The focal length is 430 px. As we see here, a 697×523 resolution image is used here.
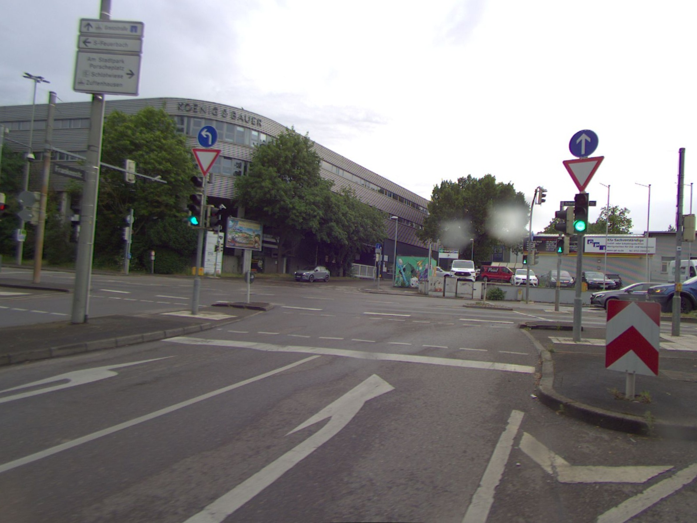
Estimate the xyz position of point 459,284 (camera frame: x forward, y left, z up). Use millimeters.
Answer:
(31321, -8294, -1613)

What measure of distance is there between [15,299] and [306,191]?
32.2 meters

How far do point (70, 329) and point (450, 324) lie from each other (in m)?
7.98

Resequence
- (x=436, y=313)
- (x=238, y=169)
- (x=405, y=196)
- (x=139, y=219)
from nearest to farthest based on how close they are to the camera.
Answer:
1. (x=436, y=313)
2. (x=139, y=219)
3. (x=238, y=169)
4. (x=405, y=196)

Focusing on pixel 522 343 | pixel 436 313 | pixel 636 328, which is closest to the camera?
pixel 636 328

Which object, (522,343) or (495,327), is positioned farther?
(495,327)

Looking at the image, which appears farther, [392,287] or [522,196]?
[522,196]

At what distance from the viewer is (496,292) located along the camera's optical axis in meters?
30.2

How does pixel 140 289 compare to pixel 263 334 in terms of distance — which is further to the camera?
pixel 140 289

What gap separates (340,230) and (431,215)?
1103 inches

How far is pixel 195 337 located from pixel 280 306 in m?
5.72

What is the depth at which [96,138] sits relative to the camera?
29.3 feet

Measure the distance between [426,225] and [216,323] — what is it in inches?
2431

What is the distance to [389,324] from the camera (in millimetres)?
10339

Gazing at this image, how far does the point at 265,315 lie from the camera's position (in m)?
11.6

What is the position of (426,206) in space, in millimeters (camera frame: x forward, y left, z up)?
(76451, -14139, 9516)

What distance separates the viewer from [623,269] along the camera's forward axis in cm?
4196

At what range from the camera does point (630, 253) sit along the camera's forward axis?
137ft

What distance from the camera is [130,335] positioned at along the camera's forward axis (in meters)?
7.75

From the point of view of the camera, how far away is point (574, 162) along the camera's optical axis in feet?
29.8

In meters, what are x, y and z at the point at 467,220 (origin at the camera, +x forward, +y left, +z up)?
(67.81, -19.17, 6.33)

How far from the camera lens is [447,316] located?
1227cm

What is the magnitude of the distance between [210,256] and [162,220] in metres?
5.30
